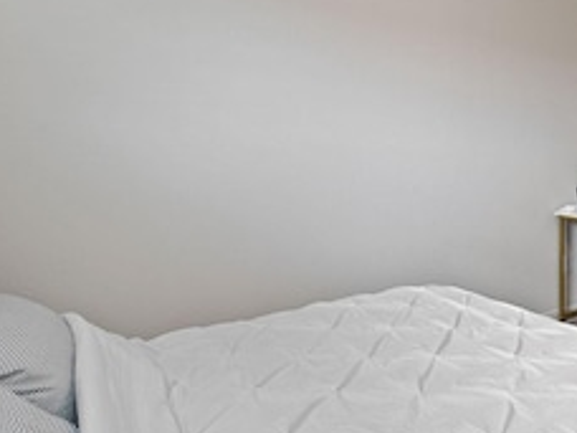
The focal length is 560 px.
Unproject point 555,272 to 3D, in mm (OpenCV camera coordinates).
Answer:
(1837, 386, 3576)

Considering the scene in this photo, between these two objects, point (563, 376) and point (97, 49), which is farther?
point (97, 49)

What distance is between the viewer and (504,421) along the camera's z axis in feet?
4.68

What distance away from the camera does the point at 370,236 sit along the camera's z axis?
3023 millimetres

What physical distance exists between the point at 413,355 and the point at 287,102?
1402mm

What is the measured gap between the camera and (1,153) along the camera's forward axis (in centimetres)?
240

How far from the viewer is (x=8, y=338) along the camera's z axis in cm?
172

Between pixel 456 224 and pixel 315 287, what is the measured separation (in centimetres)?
96

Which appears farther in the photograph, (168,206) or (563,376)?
(168,206)

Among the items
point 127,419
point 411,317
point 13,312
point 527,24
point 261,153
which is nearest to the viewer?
point 127,419

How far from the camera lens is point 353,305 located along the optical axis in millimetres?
2469

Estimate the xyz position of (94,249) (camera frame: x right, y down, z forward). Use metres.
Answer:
(-0.70, 0.10, 2.56)

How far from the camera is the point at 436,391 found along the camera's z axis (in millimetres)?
1646

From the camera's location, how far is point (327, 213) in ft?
9.57

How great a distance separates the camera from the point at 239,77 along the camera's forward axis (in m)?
2.66

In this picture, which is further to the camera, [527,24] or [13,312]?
[527,24]

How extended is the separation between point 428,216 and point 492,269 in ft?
2.02

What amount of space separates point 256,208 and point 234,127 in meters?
0.39

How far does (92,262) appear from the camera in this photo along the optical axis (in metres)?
2.56

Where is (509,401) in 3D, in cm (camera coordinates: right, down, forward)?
(62, 50, 151)

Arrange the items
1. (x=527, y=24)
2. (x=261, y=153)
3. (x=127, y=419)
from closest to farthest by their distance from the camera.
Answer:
(x=127, y=419) < (x=261, y=153) < (x=527, y=24)

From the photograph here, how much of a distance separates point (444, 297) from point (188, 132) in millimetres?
1328

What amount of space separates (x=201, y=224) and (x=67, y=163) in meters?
0.57
